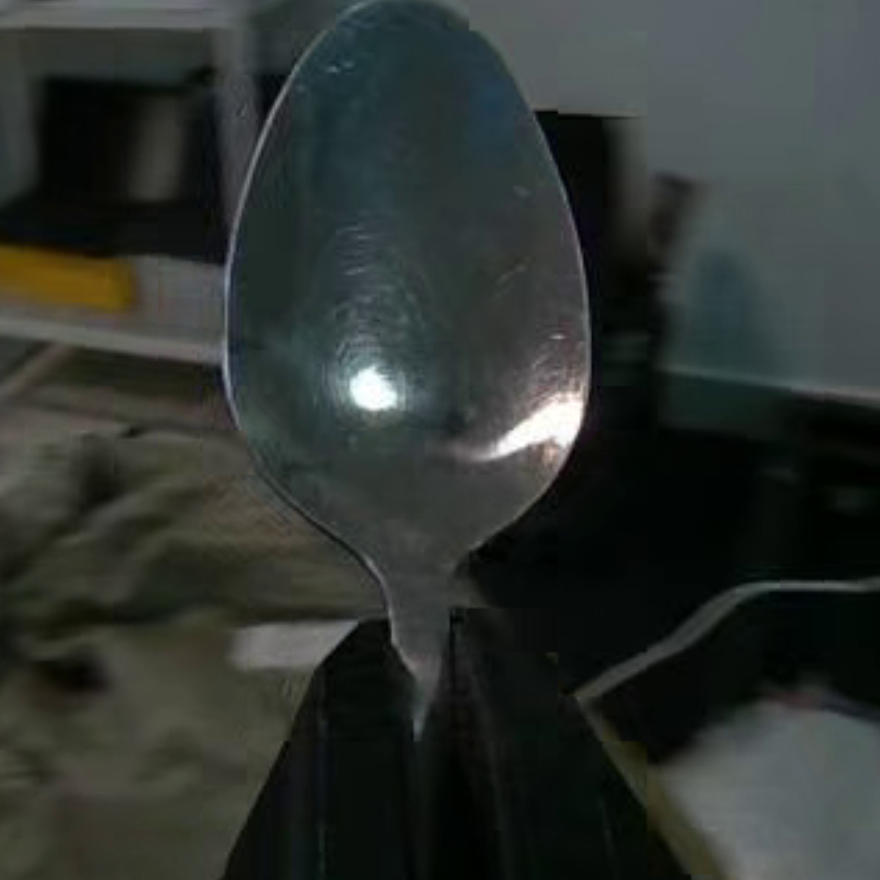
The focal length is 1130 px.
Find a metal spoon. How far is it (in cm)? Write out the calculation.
Pixel: (403, 312)
Edges: (223, 340), (589, 340)
Size in the image = 589 - 223 = 366 px
True size ~ 4.1 cm
Depth = focal length * true size / size in the image = 1130 * 4.1 / 366 = 12.7 cm
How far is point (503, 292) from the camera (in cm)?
12.5
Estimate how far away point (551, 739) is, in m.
0.08
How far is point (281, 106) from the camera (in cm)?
13.1
